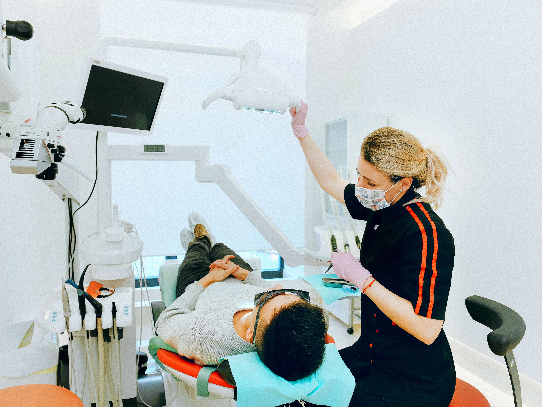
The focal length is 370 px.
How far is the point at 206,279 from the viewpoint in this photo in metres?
1.77

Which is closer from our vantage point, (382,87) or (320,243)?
(320,243)

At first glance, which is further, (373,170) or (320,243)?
(320,243)

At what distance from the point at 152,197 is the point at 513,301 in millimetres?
2740

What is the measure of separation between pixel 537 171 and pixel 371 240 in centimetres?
132

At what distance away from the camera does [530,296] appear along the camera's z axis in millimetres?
2086

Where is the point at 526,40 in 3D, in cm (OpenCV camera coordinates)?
(143, -91, 210)

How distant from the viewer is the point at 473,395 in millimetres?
1185

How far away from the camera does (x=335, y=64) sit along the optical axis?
148 inches

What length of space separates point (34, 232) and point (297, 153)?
7.63 ft

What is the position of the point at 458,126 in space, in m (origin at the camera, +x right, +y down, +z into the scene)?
(1.28, -0.52, 2.56)

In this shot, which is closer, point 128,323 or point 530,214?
point 128,323

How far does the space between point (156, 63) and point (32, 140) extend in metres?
2.33

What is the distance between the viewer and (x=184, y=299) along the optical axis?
5.22 feet

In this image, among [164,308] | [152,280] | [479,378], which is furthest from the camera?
[152,280]

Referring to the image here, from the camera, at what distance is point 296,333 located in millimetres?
1070

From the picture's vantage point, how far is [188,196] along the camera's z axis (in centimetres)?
336

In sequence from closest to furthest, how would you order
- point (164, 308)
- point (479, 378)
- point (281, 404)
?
point (281, 404), point (164, 308), point (479, 378)

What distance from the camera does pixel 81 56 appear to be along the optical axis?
121 inches

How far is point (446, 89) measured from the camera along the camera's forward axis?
8.72 ft

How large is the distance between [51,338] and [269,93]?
4.50 feet

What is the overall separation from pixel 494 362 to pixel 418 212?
1.68m

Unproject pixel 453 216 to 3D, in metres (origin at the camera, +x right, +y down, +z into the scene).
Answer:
(1.27, 0.09, 2.62)
